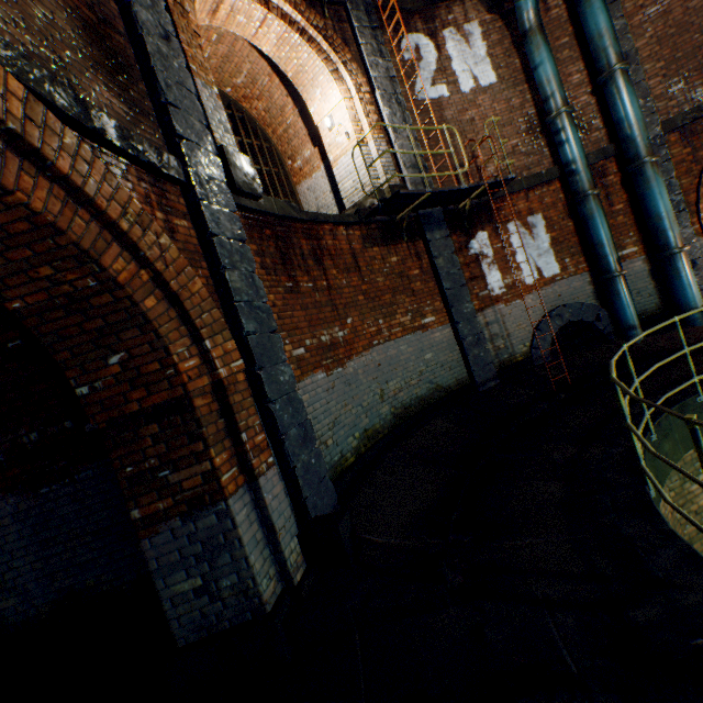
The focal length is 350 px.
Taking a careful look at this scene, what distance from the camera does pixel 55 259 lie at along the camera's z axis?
2479 millimetres

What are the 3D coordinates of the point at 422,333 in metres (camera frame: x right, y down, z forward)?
(1.54, -0.39, 7.62)

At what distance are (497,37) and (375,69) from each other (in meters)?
3.54

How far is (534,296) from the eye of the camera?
28.9 ft

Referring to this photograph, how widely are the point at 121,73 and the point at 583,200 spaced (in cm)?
917

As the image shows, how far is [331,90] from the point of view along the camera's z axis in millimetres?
7641

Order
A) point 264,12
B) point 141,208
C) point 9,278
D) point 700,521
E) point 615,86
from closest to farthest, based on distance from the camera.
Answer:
point 9,278 < point 141,208 < point 700,521 < point 264,12 < point 615,86

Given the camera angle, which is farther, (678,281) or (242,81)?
(242,81)

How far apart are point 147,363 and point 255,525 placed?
5.92 feet

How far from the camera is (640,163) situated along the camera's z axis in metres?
7.89

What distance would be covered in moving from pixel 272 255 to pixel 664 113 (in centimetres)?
975

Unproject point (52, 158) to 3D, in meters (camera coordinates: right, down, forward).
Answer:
(-1.91, -1.23, 2.24)

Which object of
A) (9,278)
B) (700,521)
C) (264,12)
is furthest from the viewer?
(264,12)

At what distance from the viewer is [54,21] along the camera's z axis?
2.91 meters

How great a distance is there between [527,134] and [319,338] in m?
7.85

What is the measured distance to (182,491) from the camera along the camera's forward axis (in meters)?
3.11

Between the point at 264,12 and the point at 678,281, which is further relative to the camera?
the point at 678,281

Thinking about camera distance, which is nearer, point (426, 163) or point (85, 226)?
point (85, 226)

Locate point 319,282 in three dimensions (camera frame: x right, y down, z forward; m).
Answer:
(-0.55, -1.16, 5.95)

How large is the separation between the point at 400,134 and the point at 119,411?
7.90 meters

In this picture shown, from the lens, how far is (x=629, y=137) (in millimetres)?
8000

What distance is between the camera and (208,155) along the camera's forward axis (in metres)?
4.21

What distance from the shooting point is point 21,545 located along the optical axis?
371 cm
